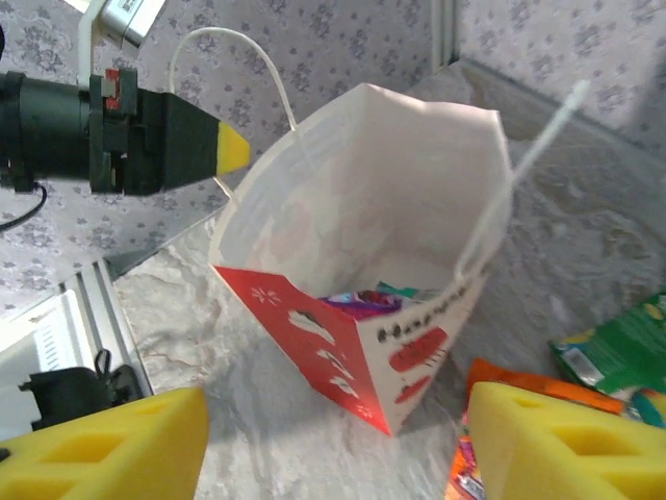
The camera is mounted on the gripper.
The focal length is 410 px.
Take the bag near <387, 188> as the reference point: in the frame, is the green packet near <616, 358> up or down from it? down
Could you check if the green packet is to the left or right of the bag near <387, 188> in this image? right
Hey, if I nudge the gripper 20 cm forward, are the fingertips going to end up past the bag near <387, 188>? no
